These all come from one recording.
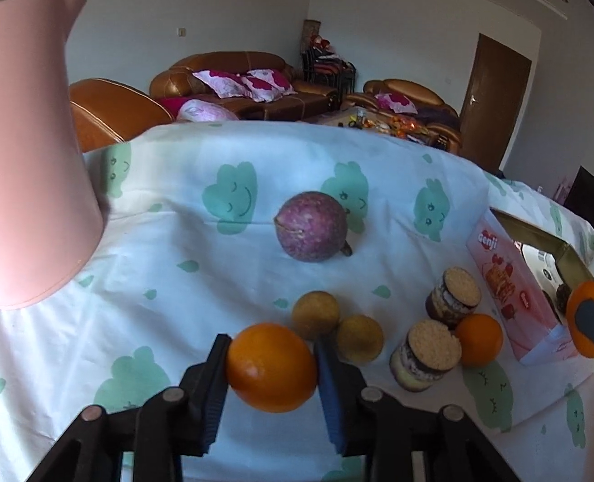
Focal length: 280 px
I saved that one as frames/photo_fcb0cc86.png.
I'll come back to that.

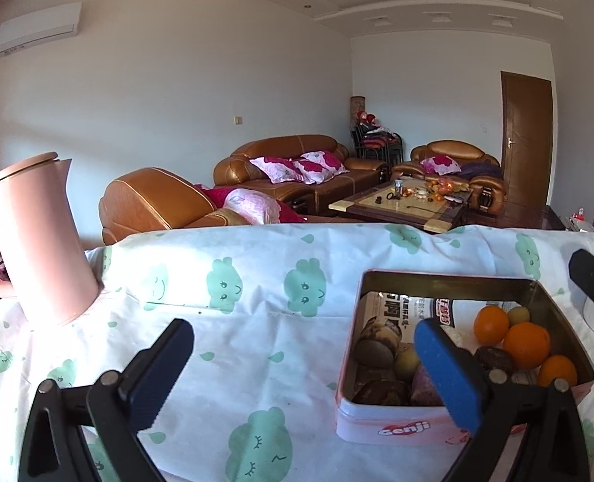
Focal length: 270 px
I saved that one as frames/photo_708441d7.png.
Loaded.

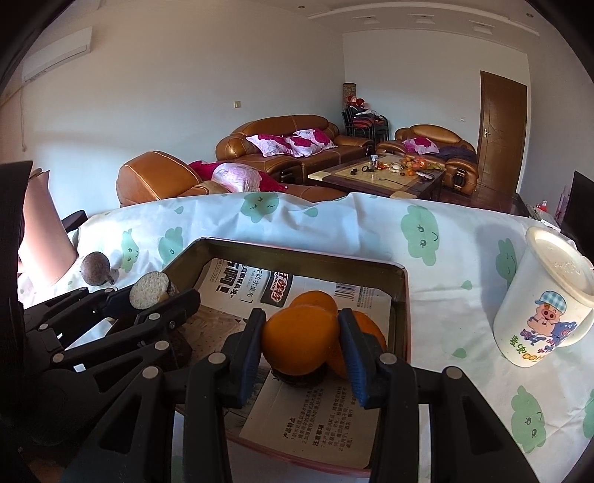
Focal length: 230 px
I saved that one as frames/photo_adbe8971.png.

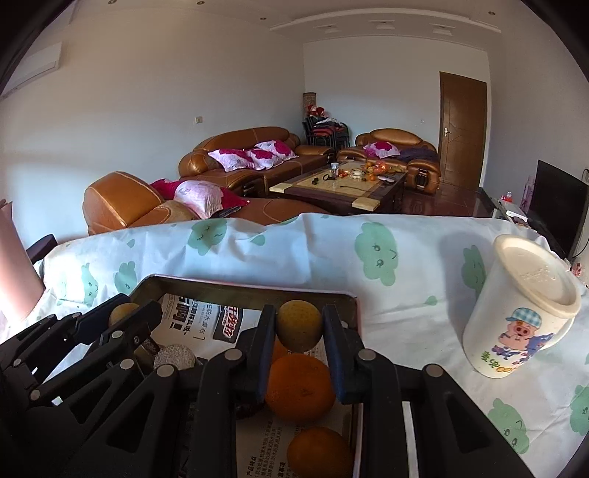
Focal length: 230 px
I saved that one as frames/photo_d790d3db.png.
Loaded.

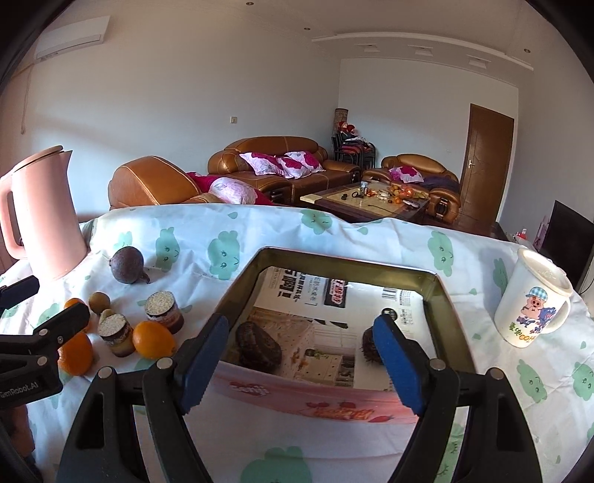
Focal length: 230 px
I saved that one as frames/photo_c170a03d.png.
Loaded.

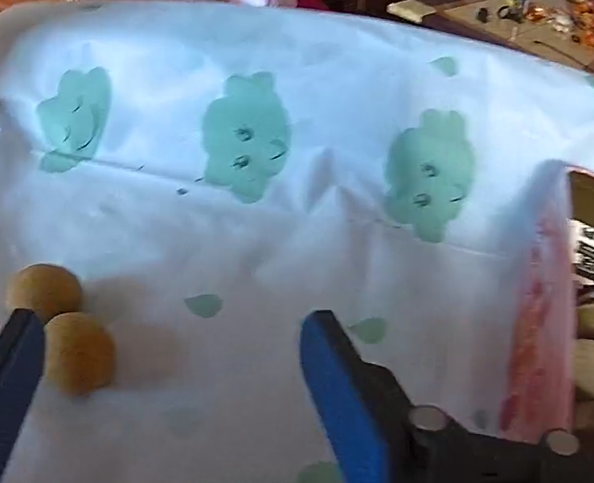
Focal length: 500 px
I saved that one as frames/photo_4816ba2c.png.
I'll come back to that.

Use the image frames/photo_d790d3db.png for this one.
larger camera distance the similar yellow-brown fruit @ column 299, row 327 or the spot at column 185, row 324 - The spot at column 185, row 324.
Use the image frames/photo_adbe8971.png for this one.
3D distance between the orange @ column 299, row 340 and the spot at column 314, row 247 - 0.13 m.
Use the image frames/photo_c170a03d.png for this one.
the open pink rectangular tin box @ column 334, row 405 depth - 0.12 m.
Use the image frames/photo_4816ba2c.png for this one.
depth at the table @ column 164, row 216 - 0.22 m.
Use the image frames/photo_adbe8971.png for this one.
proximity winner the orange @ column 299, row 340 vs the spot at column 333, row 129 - The orange @ column 299, row 340.
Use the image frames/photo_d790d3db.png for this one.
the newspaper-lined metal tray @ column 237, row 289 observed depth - 0.18 m.
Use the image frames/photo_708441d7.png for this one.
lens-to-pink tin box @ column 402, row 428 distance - 0.11 m.
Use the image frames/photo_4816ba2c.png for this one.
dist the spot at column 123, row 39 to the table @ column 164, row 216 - 0.10 m.
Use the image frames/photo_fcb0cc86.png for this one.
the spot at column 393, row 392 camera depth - 0.13 m.
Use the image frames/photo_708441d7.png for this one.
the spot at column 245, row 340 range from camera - 0.23 m.
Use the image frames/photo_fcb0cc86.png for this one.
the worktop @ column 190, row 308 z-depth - 0.15 m.
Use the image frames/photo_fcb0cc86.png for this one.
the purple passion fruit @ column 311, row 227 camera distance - 0.17 m.
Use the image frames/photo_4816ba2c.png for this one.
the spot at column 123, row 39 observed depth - 0.24 m.
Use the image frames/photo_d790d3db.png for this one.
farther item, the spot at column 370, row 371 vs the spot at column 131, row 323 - The spot at column 131, row 323.
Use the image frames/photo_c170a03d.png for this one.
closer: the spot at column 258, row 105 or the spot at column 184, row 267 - The spot at column 184, row 267.
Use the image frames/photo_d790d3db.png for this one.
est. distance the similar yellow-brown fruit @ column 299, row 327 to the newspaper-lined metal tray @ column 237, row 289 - 0.09 m.
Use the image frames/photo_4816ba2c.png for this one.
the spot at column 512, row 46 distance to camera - 1.34 m.
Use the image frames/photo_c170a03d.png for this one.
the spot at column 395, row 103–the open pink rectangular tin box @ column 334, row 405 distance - 4.60 m.
